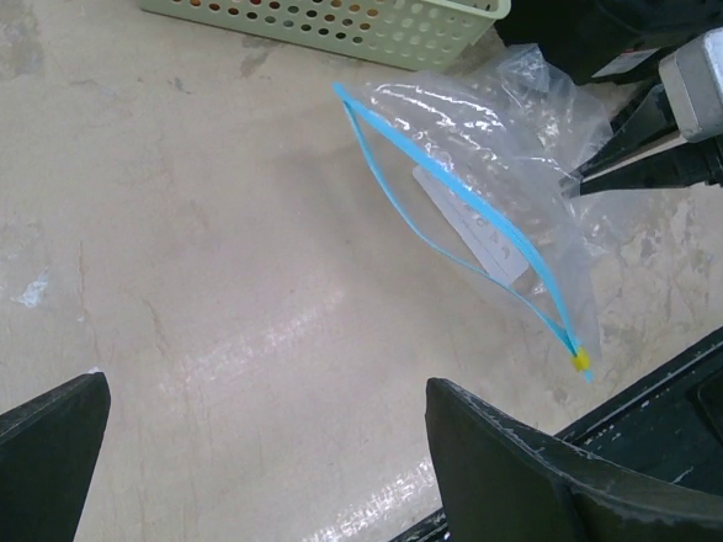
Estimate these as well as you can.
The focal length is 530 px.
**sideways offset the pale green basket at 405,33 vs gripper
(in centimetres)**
Right: 10.0 cm.

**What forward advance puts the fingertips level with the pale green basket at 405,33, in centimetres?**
About 36.4 cm.

